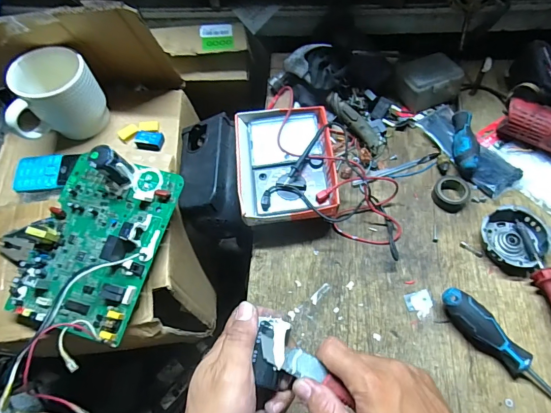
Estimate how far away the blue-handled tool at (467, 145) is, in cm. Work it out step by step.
Edges: (465, 110), (465, 179)
True size parallel to the image plane ≈ 10.5 cm
Size in the image = 179 - 110 = 69 px
Focal length ≈ 380 px
Distance = focal length * true size / size in the image = 380 * 10.5 / 69 = 57.8 cm
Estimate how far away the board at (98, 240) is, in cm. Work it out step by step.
Edges: (109, 147), (35, 329)
True size parallel to the image plane ≈ 22.5 cm
Size in the image = sqrt((109 - 35)^2 + (329 - 147)^2) = 196 px
Distance = focal length * true size / size in the image = 380 * 22.5 / 196 = 43.6 cm
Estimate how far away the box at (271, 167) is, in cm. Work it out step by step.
Edges: (287, 109), (287, 221)
True size parallel to the image plane ≈ 15.5 cm
Size in the image = 221 - 109 = 112 px
Distance = focal length * true size / size in the image = 380 * 15.5 / 112 = 52.6 cm
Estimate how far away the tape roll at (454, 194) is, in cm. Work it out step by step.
Edges: (431, 194), (471, 194)
True size parallel to the image plane ≈ 5.8 cm
Size in the image = 471 - 431 = 40 px
Distance = focal length * true size / size in the image = 380 * 5.8 / 40 = 55.1 cm
